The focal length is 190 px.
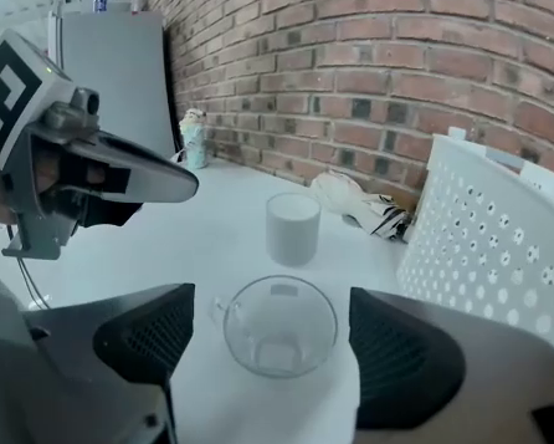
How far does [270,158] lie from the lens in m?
0.584

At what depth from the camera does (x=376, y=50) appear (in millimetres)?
256

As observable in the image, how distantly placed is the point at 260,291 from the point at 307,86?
18.09 inches

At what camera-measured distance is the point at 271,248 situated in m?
0.297

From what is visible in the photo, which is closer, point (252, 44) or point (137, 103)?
point (252, 44)

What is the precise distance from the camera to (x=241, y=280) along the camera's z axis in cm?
27.2

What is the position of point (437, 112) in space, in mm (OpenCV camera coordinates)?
(300, -191, 249)

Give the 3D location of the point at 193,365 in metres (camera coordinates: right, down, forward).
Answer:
(-0.089, 0.158, 0.173)

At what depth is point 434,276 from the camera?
0.159m

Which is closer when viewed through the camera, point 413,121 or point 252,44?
point 413,121

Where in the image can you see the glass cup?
(282,327)

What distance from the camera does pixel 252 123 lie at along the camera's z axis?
564 mm

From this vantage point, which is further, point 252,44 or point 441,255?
point 252,44

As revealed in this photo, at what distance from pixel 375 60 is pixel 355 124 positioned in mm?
144

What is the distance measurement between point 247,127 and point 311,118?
255 millimetres

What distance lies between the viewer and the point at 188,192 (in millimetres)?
152

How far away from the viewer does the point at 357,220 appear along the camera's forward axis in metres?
0.395

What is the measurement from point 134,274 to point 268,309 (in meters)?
0.224
